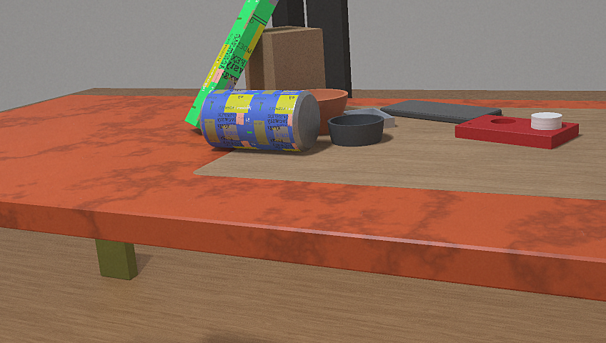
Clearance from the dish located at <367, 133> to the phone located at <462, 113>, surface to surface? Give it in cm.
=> 9.5 centimeters
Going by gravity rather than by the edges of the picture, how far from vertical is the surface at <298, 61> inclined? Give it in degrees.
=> 0°
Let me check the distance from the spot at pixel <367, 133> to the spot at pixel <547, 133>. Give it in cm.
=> 18.5 centimeters
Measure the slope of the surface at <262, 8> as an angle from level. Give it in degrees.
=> 90°
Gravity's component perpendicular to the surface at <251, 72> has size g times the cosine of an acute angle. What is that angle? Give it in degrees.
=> 90°
